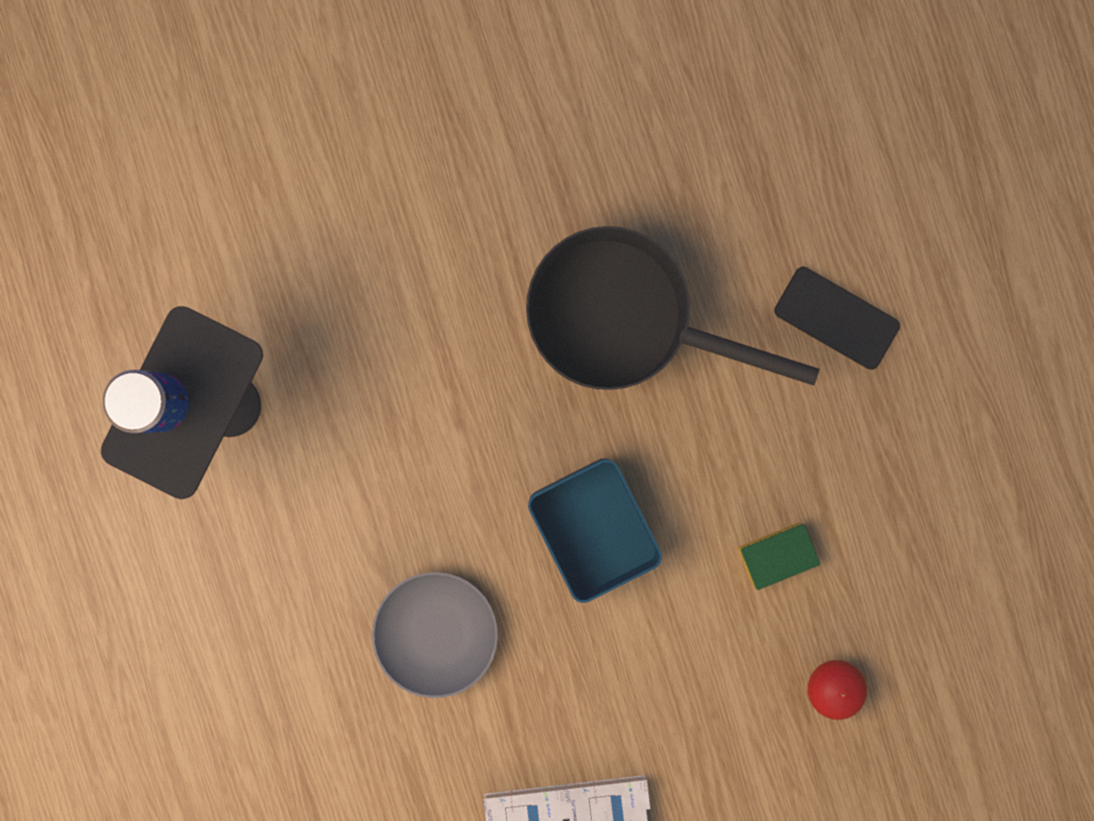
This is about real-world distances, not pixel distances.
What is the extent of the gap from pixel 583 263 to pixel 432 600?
18.64 inches

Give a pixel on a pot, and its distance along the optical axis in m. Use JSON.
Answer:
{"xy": [623, 313], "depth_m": 2.164}

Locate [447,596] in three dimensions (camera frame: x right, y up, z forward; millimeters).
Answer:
(-128, -237, 2158)

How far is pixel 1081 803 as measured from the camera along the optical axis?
7.097ft

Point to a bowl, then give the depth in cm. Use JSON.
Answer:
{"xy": [434, 635], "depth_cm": 216.1}

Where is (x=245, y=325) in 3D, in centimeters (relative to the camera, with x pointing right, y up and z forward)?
(-38.7, 11.0, 216.8)

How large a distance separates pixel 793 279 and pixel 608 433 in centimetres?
30.8

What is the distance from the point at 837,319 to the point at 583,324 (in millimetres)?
325

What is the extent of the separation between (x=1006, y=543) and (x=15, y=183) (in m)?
1.354

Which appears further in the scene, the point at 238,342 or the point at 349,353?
the point at 349,353

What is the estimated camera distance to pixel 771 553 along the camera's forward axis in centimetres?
213.0

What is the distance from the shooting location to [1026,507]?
2.166 metres

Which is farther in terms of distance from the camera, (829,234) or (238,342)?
(829,234)

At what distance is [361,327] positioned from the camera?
7.114 ft

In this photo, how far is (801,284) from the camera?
7.088ft

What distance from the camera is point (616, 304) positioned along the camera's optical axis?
2.165 metres

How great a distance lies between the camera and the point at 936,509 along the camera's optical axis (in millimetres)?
2166

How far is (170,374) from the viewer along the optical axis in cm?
188.0
